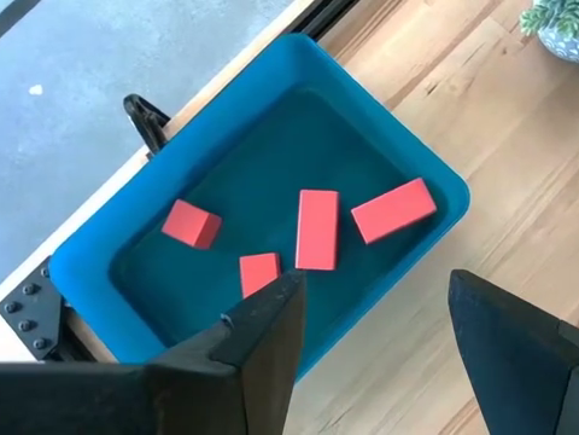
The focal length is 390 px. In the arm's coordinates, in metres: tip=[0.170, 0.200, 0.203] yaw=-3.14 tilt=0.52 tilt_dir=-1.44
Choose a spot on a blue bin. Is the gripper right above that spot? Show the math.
Blue bin: at (372, 105)
Going straight down, the gripper lands at: (382, 287)
Gap right in the image ≈ -0.006 m
Gap up in the image ≈ 0.131 m
Image right, in the arm's axes = (cos(yaw), sin(yaw)) = (cos(-3.14), sin(-3.14)) = (-1.000, -0.002)
Image up, in the arm's axes = (-sin(yaw), cos(yaw)) = (0.002, -1.000)
Move = gap right × image right + gap up × image up = -0.006 × (-1.000, -0.002) + 0.131 × (0.002, -1.000) = (0.006, -0.131) m
Goal = tip + move = (0.170, 0.200) + (0.006, -0.131) = (0.176, 0.069) m
Length of the move = √(0.006² + (-0.131)²) = 0.131 m
Lined up (within 0.02 m)? 0.131 ≥ 0.02, so no
